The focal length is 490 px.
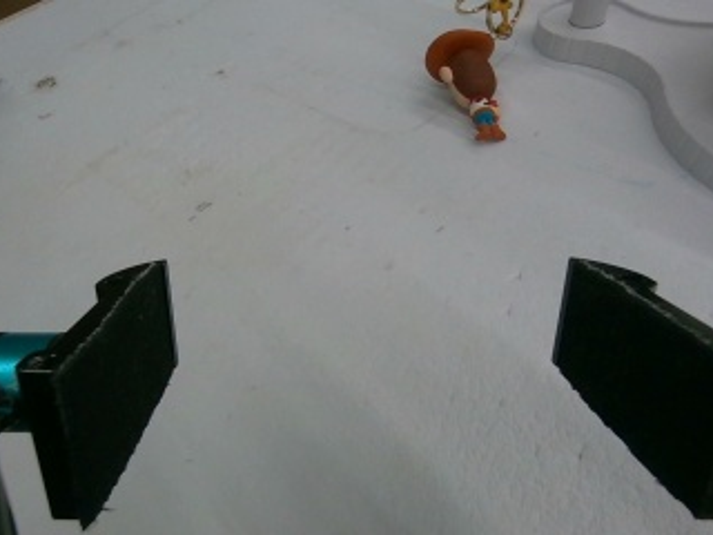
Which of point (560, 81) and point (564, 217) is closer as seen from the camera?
point (564, 217)

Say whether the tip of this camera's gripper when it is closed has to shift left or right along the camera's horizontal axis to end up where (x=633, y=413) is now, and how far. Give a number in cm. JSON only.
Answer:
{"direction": "right", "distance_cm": 4.7}

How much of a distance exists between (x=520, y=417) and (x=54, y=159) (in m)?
0.314

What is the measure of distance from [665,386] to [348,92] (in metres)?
0.276

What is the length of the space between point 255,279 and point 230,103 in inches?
6.24

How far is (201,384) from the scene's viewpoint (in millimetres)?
191

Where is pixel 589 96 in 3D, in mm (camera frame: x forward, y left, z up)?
(288, -132, 97)

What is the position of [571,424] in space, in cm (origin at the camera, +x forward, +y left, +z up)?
(17.1, -7.2, -5.3)

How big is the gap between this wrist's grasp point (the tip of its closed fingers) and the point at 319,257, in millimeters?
117

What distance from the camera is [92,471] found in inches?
2.60

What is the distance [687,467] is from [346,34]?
0.361m

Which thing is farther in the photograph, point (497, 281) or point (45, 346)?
point (497, 281)

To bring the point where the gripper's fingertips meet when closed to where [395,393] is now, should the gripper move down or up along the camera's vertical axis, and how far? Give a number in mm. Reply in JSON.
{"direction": "down", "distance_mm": 40}

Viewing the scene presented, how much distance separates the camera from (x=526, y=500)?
15.6cm

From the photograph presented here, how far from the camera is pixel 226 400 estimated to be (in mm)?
186

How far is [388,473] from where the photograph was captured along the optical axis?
0.164 meters

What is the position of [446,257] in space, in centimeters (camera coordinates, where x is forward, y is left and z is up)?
(22.2, -4.0, 0.4)

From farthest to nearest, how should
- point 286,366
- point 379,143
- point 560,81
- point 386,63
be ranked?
point 386,63 > point 560,81 > point 379,143 > point 286,366

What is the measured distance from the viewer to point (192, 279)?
226mm

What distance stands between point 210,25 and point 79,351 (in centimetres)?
41.3

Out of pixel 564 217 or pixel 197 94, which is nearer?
pixel 564 217

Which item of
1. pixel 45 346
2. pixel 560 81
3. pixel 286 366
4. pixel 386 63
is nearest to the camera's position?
pixel 45 346

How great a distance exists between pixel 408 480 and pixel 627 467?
0.069 metres

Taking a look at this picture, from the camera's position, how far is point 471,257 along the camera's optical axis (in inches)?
8.68

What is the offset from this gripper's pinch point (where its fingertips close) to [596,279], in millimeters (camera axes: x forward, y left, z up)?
(-20, -45, 4)

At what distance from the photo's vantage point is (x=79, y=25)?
1.455 feet

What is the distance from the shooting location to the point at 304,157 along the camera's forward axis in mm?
277
